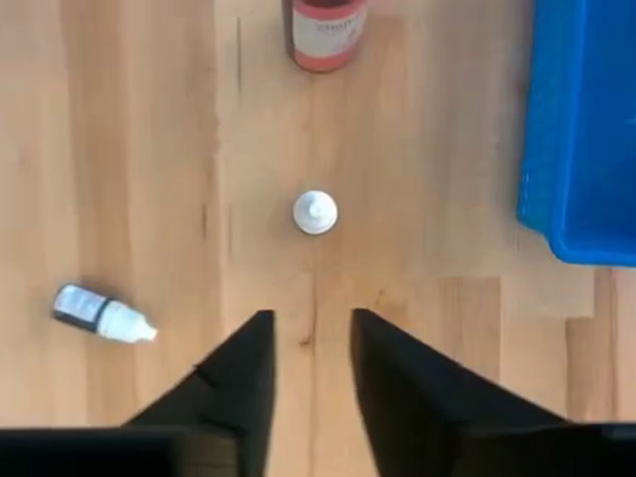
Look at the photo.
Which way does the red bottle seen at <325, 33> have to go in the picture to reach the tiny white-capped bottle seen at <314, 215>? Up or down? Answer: Down
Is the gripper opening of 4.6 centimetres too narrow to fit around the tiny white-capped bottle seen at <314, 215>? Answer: Nope
